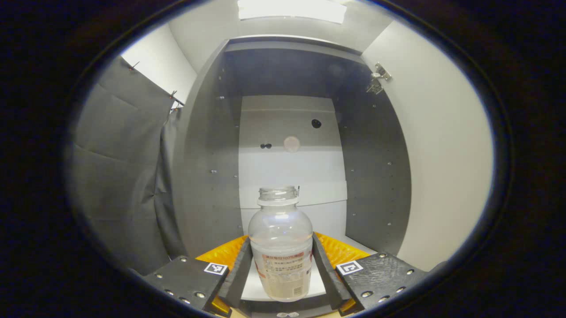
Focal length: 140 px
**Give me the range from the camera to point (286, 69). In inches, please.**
13.8 inches or so.

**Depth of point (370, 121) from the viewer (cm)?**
I'd estimate 33.4 centimetres.

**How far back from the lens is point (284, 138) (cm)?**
About 50.0 centimetres.

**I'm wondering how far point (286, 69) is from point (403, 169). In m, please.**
About 0.440 metres.

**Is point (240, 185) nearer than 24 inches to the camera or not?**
yes

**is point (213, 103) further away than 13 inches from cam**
no

